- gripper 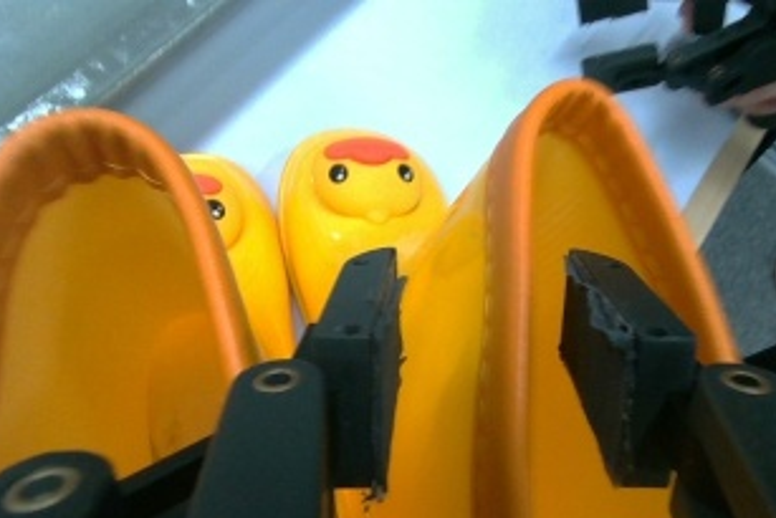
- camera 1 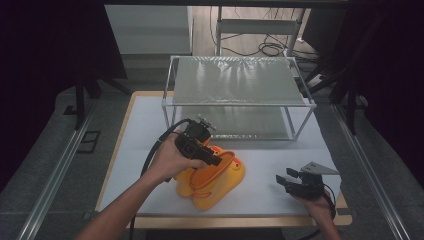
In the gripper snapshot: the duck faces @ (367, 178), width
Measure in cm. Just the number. 4.6
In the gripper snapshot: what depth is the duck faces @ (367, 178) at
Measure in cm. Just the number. 23.2
